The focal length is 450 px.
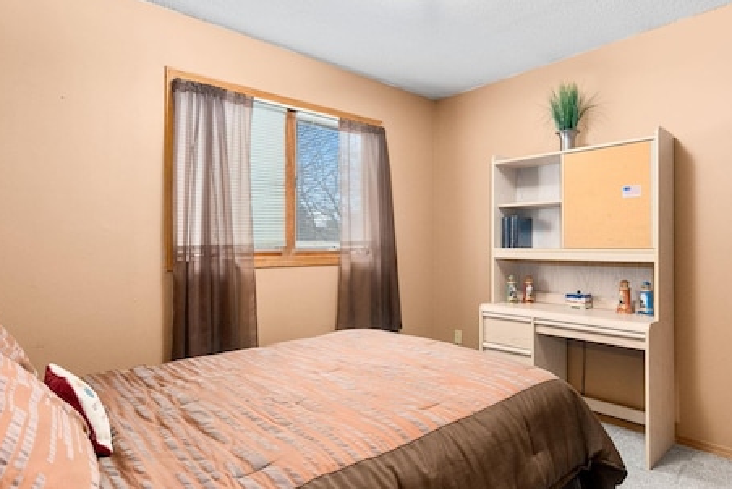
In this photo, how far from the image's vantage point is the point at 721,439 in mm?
2475

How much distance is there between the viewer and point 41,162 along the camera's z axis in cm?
242

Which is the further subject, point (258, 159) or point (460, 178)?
point (460, 178)

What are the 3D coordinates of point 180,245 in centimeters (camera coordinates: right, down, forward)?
(-108, 1, 275)

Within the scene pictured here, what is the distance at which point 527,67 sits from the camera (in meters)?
3.46

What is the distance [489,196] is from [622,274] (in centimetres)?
119

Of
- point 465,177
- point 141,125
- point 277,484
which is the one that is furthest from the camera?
point 465,177

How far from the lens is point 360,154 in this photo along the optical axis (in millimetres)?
3615

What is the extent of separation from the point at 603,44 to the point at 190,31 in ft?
8.83

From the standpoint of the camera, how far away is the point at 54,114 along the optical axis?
2464 mm

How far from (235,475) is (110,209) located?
2.03 meters

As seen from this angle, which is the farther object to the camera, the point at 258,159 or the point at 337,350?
the point at 258,159

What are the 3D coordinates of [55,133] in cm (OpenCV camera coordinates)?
(-159, -57, 247)

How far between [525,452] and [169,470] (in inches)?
42.0

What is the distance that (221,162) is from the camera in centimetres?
290

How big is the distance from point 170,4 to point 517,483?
301 centimetres

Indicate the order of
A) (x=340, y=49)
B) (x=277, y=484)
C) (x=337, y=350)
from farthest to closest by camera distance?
(x=340, y=49)
(x=337, y=350)
(x=277, y=484)

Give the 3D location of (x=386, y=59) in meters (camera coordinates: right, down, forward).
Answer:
(0.16, -1.37, 3.39)

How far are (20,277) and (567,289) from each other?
10.8ft

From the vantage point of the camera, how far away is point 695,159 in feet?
8.59

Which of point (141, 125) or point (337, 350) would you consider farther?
point (141, 125)

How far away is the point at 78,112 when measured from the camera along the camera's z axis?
2.53 meters

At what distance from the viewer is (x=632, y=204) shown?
264cm
